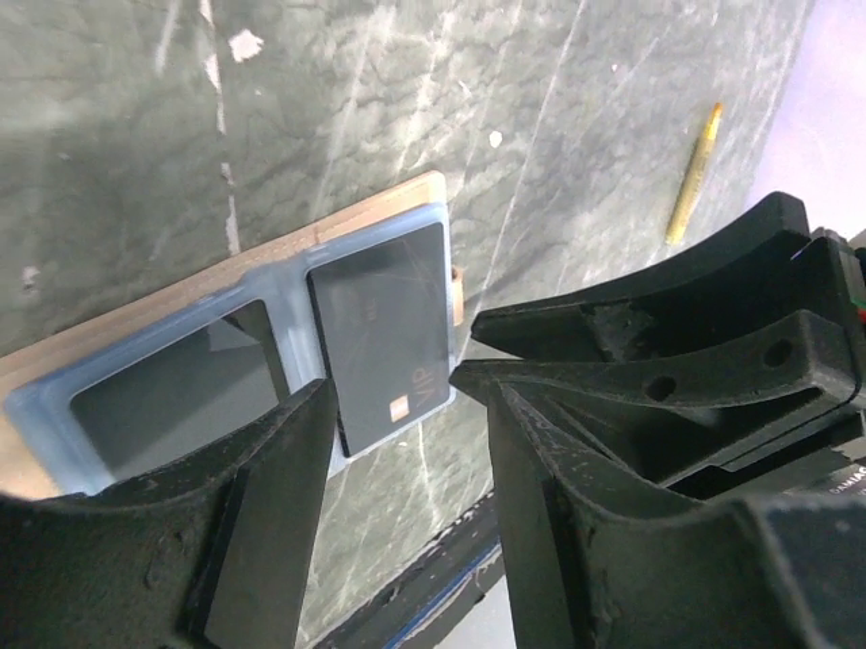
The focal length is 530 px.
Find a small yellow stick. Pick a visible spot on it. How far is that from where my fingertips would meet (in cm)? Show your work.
Where the fingertips would meet: pixel (436, 395), depth ≈ 14.9 cm
Small yellow stick: pixel (686, 199), depth ≈ 40.6 cm
Ahead = object depth - fingertip depth = 40.6 - 14.9 = 25.7 cm
Right of the fingertips ≈ 19.5 cm
Down from the fingertips ≈ -11.8 cm
Total distance = sqrt(ahead^2 + right^2 + down^2) = sqrt(25.7^2 + 19.5^2 + (-11.8)^2) = 34.4 cm
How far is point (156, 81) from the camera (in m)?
0.118
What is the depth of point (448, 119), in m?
0.191
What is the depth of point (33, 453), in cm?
12.5
